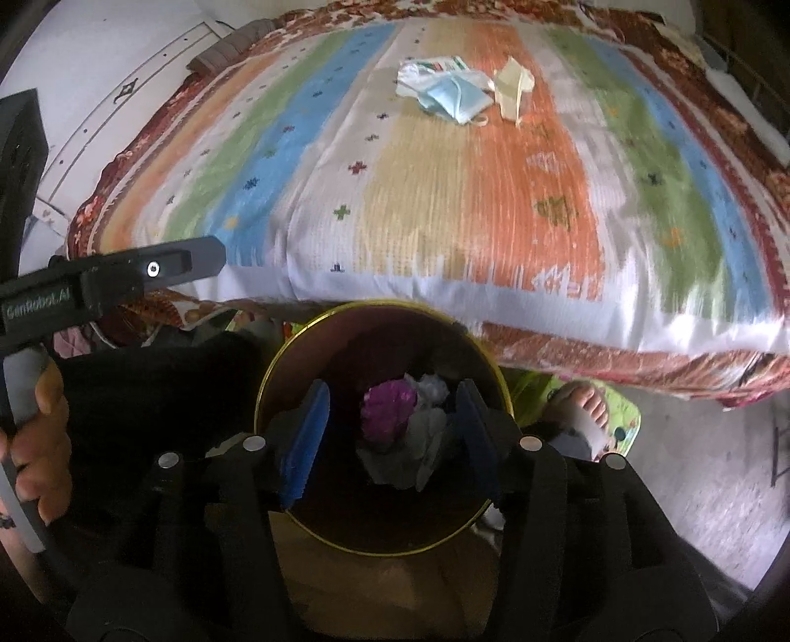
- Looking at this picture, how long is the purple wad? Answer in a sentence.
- At full length, the purple wad measures close to 11.3 cm.
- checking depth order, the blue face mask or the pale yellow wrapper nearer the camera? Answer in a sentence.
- Of the two, the blue face mask and the pale yellow wrapper, the one nearest the camera is the pale yellow wrapper.
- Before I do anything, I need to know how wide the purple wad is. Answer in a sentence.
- The width across the purple wad works out to 7.8 cm.
